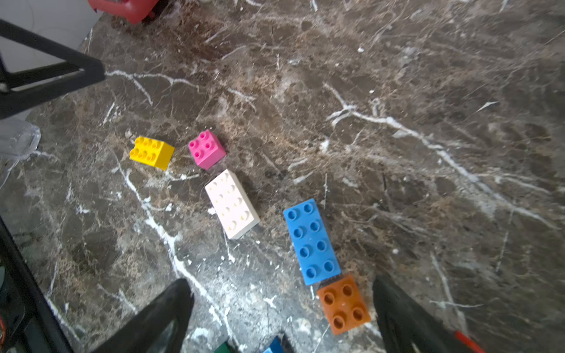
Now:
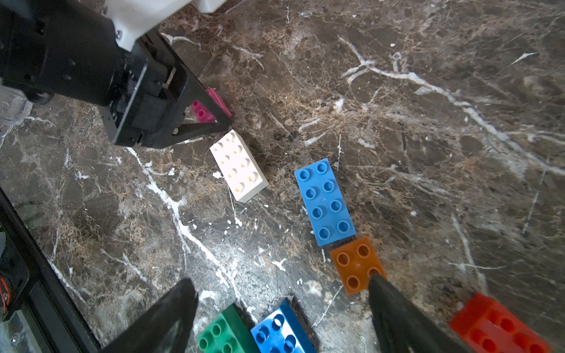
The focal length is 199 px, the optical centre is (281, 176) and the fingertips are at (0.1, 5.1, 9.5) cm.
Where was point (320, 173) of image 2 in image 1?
[306, 213]
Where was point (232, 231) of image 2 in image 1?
[225, 267]
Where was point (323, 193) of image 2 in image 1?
[310, 232]
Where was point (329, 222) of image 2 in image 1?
[315, 262]
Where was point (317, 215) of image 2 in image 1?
[304, 254]
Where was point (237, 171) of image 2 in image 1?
[230, 210]
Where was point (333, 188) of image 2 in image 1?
[319, 228]
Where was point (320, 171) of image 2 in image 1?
[306, 212]
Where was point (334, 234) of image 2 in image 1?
[320, 274]
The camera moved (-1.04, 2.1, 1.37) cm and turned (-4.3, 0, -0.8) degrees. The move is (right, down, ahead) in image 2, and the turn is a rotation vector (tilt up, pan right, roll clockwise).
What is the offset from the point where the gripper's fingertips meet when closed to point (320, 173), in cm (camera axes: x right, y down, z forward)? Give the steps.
Same point in image 1: (306, 213)
Lens distortion: small, but non-square pixels can throw off triangulation
Estimated depth ≈ 16.9 cm
Right of the camera = (x − centre x) × depth ÷ focal length = (320 − 281) × 16.9 ÷ 199 = 3.3 cm
Down from the camera = (y − centre y) × depth ÷ focal length = (173 − 176) × 16.9 ÷ 199 = -0.3 cm
From the fingertips = (right, down, depth) − fingertips = (3.3, -0.3, 16.9) − (0.1, 5.1, 9.5) = (3.2, -5.4, 7.4) cm
Between the fingers? no
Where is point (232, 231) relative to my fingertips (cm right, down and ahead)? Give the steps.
Same point in image 1: (225, 267)
Lens distortion: small, but non-square pixels can throw off triangulation
Estimated depth ≈ 20.5 cm
Right of the camera ≈ -5.1 cm
Down from the camera ≈ 5.3 cm
From the fingertips = (right, down, depth) − fingertips = (-5.1, 5.3, 20.5) − (0.1, 5.1, 9.5) = (-5.2, 0.2, 11.0) cm
Between the fingers? no
